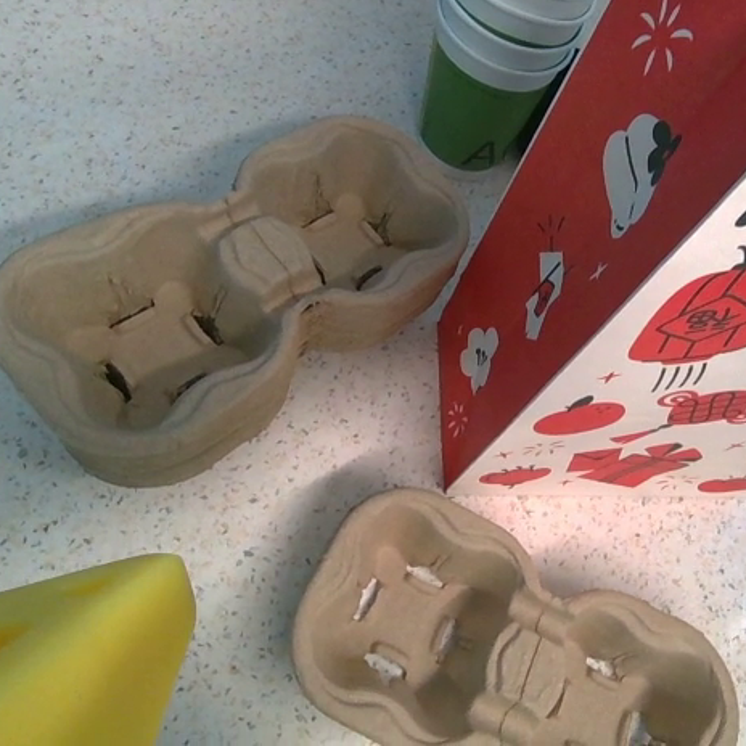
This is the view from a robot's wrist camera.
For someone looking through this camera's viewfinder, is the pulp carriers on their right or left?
Left.
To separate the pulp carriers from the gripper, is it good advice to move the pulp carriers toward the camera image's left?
Yes.
